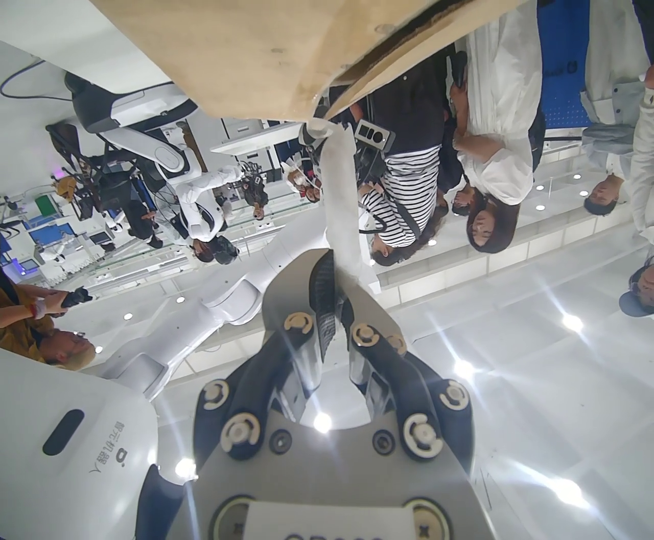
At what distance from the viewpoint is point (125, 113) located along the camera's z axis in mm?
1321

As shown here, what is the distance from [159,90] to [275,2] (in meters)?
1.785

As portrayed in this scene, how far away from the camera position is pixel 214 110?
0.234 meters

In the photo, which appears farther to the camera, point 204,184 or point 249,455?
point 204,184

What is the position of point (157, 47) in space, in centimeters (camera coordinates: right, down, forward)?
(-8.2, -10.4, 10.4)

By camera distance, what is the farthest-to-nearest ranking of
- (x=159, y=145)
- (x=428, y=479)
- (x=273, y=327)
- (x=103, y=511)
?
(x=159, y=145) → (x=103, y=511) → (x=273, y=327) → (x=428, y=479)

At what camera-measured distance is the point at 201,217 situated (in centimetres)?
168.4

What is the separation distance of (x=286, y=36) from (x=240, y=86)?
0.089 m

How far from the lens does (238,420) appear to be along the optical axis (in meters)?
0.062

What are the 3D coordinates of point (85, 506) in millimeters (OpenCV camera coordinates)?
(-308, 294, 260)

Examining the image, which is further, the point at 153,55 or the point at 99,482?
the point at 99,482

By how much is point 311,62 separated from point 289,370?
0.573 feet

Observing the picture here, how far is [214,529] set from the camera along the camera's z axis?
0.153ft

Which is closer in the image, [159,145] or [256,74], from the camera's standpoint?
[256,74]

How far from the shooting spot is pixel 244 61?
5.30 inches

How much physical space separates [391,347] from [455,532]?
0.157 feet

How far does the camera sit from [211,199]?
6.112ft

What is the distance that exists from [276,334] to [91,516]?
17.31 inches

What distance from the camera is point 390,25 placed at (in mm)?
101

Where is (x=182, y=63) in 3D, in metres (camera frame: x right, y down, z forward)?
(-0.083, -0.114, 0.126)

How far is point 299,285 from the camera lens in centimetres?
10.7

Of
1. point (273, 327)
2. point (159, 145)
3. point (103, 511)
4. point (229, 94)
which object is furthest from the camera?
point (159, 145)

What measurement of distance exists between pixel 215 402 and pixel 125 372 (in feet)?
1.853
